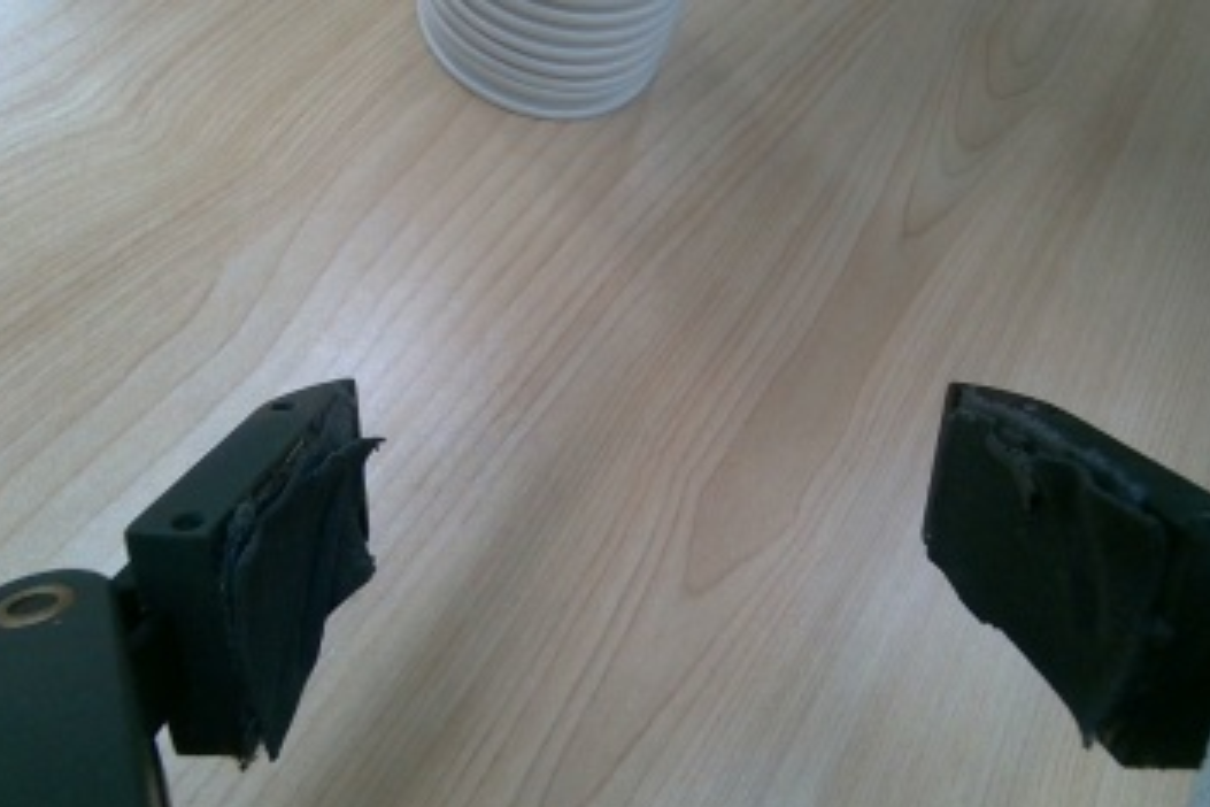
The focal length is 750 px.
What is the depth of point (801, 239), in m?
0.211
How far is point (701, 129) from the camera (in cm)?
21.8
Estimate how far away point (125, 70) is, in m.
0.186
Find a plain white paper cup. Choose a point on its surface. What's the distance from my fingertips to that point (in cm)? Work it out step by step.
Where the fingertips would meet: at (635, 464), depth ~ 11.4 cm
Plain white paper cup: at (560, 60), depth ~ 19.0 cm
Forward = object depth - fingertip depth = 19.0 - 11.4 = 7.6 cm
Right of the fingertips ~ -1.3 cm
Down from the fingertips ~ -9.8 cm
Distance = sqrt(forward**2 + right**2 + down**2) = sqrt(7.6**2 + (-1.3)**2 + (-9.8)**2) = 12.5 cm
